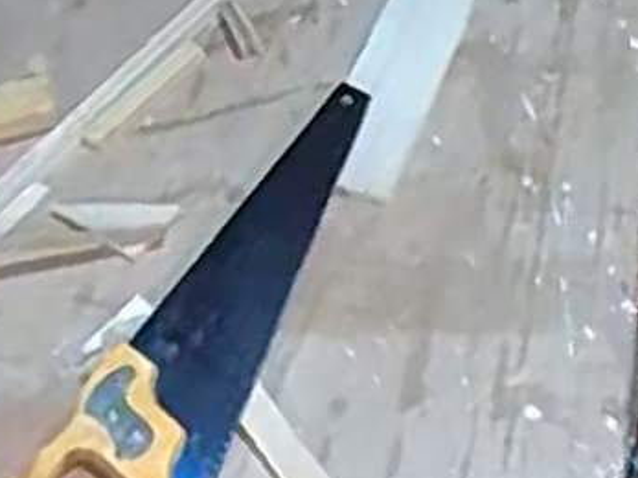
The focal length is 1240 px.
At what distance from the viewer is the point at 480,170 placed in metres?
0.920

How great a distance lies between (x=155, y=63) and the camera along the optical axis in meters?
1.036

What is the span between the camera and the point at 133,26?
1.066m

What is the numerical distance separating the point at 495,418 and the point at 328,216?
0.654ft

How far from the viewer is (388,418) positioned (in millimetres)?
798

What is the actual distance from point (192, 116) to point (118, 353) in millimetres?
259

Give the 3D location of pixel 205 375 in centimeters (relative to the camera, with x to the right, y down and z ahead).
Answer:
(-7.3, 8.8, 81.7)

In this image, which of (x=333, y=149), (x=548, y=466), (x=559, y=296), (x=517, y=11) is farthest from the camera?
(x=517, y=11)

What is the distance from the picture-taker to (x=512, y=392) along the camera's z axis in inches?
31.35

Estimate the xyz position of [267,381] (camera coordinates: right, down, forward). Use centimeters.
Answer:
(-3.3, 9.3, 82.1)

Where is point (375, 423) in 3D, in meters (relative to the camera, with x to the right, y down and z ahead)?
(0.037, 0.118, 0.798)

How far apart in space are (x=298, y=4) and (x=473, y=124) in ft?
0.697

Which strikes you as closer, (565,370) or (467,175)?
(565,370)

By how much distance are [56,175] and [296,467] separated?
1.058ft

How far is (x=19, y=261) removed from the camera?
914 mm

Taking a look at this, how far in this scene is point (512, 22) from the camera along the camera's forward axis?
3.337ft

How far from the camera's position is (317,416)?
0.805 metres

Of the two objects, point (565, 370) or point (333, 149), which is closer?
point (565, 370)

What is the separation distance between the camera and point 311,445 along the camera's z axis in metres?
0.794

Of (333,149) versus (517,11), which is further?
(517,11)

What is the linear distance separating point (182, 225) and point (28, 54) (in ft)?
0.793

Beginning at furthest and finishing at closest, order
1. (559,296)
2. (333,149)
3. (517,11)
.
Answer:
(517,11), (333,149), (559,296)

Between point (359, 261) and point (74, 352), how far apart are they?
7.98 inches
